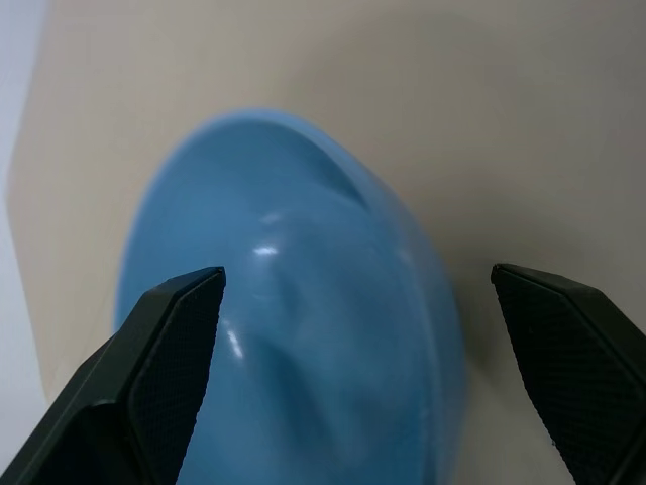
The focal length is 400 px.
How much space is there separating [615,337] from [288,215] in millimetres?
104

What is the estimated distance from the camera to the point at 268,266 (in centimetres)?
15.3

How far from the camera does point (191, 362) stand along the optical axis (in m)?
0.08

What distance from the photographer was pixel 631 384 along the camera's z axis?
59 mm

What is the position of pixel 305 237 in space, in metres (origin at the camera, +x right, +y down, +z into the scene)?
(-0.006, -0.002, 0.143)

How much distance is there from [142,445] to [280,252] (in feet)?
0.31

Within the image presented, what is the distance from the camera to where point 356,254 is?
130mm

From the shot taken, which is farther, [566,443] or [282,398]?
[282,398]

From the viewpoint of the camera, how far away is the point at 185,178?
0.14 metres

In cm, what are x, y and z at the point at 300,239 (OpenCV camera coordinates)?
(-0.8, -0.1, 14.5)

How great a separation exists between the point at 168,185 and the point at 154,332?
0.09m

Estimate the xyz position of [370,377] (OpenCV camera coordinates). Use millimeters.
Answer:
(15, 41, 123)

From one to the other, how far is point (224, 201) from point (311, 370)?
68 mm

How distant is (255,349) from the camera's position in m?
0.16

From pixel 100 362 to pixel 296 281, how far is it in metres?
0.09

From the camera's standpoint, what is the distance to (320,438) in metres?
0.14

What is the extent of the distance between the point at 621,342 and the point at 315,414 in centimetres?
10.0

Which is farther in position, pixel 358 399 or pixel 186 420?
pixel 358 399

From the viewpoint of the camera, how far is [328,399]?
13.5 cm

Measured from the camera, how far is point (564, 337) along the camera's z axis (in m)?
0.07

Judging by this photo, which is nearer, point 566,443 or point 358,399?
point 566,443
